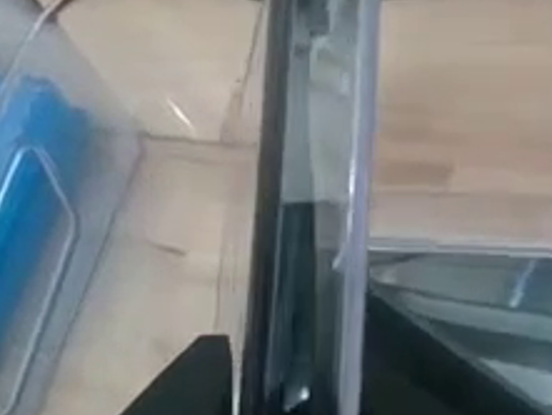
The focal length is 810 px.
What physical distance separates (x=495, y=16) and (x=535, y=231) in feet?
0.263

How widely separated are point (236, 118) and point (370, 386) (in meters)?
0.225

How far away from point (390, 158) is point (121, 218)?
106mm

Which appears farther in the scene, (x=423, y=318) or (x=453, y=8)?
(x=453, y=8)

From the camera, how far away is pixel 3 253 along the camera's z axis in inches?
11.70

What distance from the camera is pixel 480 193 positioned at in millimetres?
250

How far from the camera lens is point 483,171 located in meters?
0.253

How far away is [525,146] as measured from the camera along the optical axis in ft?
0.822

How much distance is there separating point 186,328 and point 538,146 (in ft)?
0.409

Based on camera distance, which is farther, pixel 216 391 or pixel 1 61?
pixel 1 61

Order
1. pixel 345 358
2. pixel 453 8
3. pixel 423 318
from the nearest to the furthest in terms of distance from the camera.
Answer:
pixel 345 358 → pixel 423 318 → pixel 453 8

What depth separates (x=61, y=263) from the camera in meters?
0.309

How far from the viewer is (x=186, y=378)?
8.8cm

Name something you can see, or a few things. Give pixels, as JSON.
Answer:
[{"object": "clear jewel case", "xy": [303, 171]}]

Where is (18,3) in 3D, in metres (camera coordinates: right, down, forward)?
(-0.085, -0.067, 0.261)

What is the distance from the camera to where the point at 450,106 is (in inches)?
10.55

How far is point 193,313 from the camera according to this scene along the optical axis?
0.274m

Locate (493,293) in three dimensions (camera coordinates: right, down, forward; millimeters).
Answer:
(60, 24, 234)
